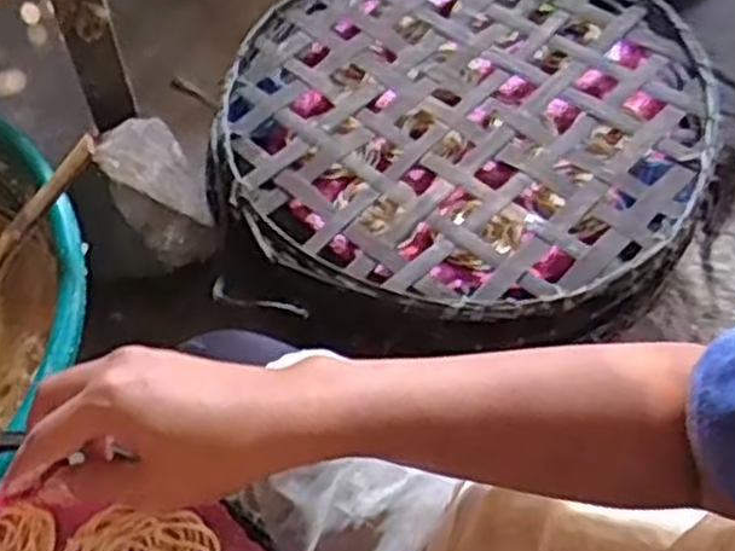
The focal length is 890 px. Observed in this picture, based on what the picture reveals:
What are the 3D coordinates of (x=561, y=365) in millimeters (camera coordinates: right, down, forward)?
(95, 45, 444)

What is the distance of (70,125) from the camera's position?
99.1cm

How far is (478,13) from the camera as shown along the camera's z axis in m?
0.858

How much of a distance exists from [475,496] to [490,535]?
0.073 ft

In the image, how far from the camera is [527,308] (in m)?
0.665

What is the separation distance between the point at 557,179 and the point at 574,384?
32.8cm

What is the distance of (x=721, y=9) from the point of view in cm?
107.7

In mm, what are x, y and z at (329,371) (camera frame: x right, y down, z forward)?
(-19, 46, 425)

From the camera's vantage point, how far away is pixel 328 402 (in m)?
0.405

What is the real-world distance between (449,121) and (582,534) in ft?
1.290

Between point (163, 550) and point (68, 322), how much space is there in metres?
0.227

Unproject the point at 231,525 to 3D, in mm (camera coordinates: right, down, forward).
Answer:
(-70, 129, 451)

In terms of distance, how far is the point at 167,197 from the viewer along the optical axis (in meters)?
0.762

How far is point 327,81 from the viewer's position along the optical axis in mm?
800

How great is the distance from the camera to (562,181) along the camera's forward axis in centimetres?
73.0

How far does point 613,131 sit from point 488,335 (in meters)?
0.207

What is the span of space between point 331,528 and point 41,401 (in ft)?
0.572

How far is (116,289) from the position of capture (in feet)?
2.644
